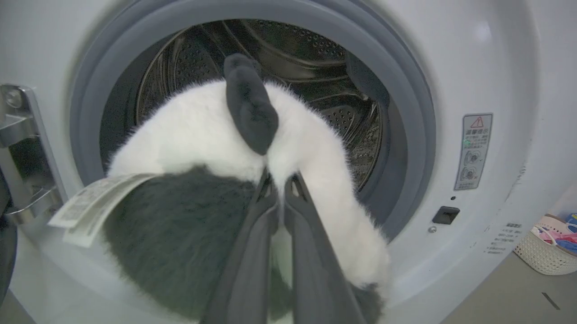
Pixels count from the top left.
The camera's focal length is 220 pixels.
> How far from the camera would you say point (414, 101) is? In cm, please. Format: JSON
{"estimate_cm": 17.0}
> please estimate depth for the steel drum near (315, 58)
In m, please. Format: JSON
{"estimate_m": 0.512}
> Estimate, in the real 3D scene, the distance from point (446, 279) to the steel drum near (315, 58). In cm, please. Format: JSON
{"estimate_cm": 47.4}
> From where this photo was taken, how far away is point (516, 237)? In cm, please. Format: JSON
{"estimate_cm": 22.6}
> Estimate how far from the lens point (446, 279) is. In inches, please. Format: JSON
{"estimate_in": 10.1}
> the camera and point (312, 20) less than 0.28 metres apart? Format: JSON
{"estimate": true}
